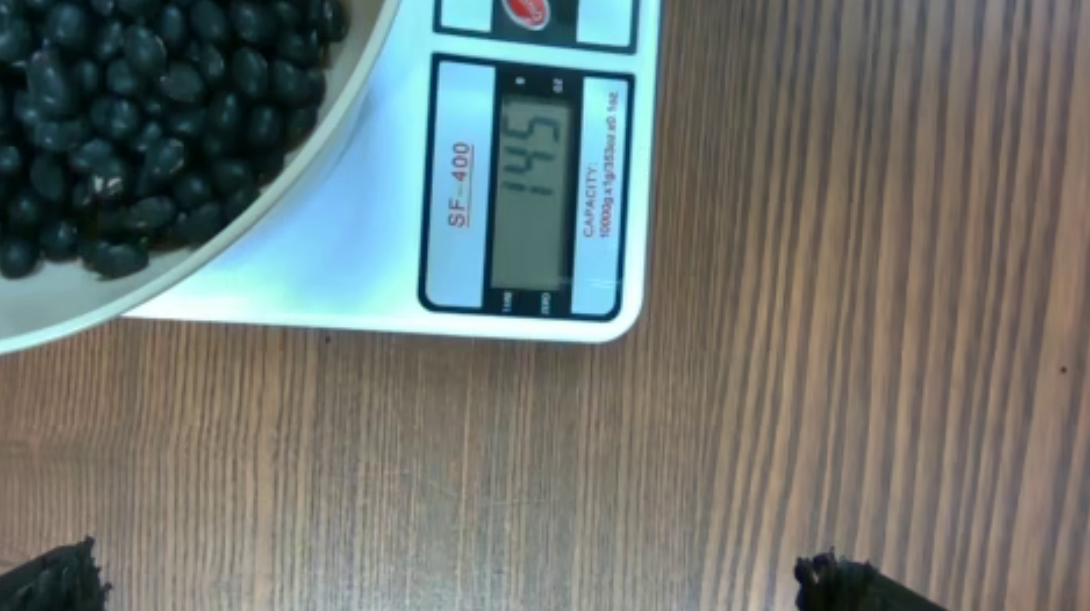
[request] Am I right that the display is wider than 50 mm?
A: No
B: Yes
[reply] A: No
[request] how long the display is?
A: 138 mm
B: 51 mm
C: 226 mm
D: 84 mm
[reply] B: 51 mm
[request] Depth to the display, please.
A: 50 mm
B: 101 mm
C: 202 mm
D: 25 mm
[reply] C: 202 mm
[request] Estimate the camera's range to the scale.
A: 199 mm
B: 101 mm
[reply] A: 199 mm
